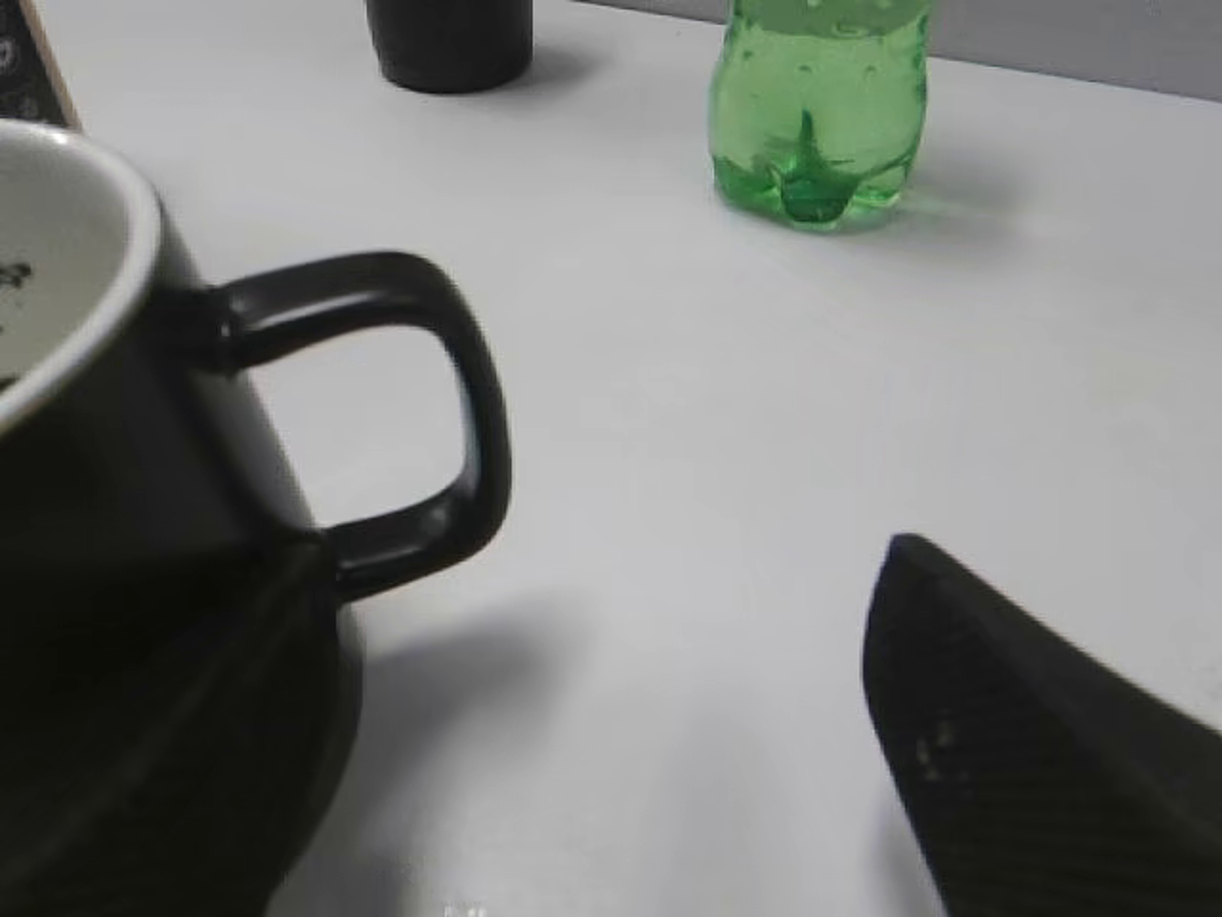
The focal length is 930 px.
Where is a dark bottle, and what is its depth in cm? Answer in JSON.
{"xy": [449, 39], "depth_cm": 33.2}
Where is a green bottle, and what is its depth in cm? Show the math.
Location: (821, 115)
Edges: (709, 109), (924, 118)
Apparent span = sqrt((924 - 709)^2 + (118 - 109)^2) = 215 px
Actual span: about 6.0 cm
Depth = focal length * actual span / apparent span = 930 * 6.0 / 215 = 26.0 cm
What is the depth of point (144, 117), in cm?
33.3
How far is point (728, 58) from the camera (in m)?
0.260
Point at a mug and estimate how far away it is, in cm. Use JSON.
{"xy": [134, 633], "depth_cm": 9.7}
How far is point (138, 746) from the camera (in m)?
0.076
